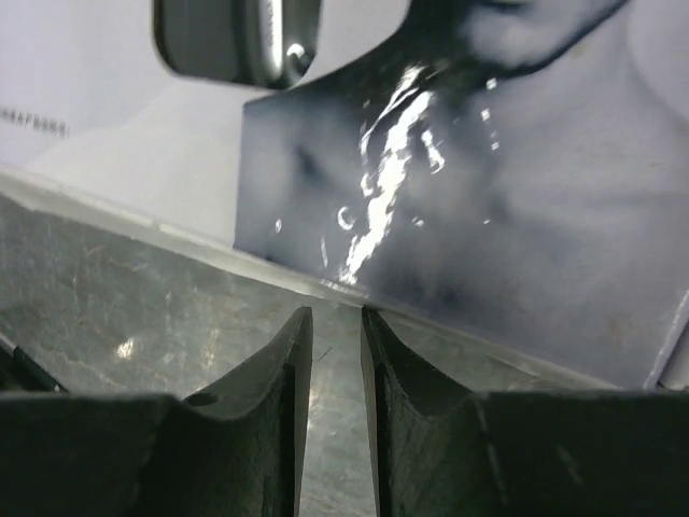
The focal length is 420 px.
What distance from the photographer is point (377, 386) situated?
10.6cm

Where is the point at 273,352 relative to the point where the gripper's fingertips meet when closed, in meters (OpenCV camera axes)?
(-0.015, 0.002, -0.047)

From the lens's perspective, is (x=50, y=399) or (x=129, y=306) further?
(x=129, y=306)

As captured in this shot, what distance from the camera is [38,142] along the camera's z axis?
0.125 m

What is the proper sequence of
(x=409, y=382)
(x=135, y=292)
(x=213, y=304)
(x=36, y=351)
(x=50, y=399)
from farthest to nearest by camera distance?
(x=36, y=351), (x=135, y=292), (x=213, y=304), (x=409, y=382), (x=50, y=399)

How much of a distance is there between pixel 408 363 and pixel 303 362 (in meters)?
0.040

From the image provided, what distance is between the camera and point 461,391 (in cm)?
8.0

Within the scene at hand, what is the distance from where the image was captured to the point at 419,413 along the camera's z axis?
0.200 feet

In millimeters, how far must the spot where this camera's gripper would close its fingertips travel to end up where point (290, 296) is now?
34

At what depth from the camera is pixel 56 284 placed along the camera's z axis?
0.255m

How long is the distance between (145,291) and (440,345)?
6.04 inches

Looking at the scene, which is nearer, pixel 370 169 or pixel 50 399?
pixel 50 399

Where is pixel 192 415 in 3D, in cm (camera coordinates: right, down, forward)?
(-1.4, 1.5, 4.0)

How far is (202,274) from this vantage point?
0.196 metres

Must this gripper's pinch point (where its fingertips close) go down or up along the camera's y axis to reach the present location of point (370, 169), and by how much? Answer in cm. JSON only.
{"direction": "up", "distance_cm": 4.5}

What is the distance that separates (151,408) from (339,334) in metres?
0.138

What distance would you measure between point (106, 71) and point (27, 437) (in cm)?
11.2

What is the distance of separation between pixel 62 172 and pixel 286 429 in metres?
0.099

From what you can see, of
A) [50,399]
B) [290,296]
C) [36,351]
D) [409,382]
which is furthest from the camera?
[36,351]

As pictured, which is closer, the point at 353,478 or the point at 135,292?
the point at 353,478

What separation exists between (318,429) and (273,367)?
0.357ft

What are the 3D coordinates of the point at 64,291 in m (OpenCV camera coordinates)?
(-0.169, 0.019, 0.253)

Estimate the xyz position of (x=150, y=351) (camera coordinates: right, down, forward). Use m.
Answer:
(-0.105, 0.050, 0.229)

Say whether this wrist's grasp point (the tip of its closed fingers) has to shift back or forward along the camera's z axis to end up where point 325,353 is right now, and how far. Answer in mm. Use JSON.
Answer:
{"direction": "forward", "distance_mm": 26}

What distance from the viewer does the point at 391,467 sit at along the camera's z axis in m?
0.082

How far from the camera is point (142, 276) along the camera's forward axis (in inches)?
8.51

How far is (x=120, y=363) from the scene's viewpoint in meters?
0.245
